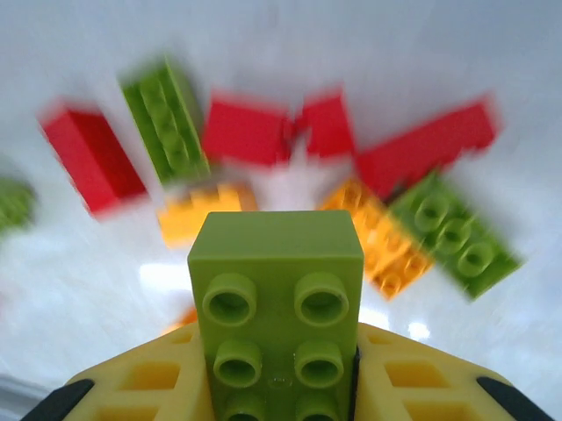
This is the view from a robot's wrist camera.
closest between the surface at (74, 380) and the surface at (132, 301) = the surface at (74, 380)
the lime green lego at (277, 299) observed depth = 6.4 cm
depth reading for the surface at (85, 38) = 20.8 cm
3D dist the surface at (507, 341) to the surface at (132, 301) = 23.4 cm
distance camera to the surface at (507, 341) = 19.6 cm
the surface at (534, 219) depth from viewpoint = 18.2 cm
measured depth of the surface at (205, 157) = 18.4 cm
range to the surface at (551, 231) = 18.2 cm
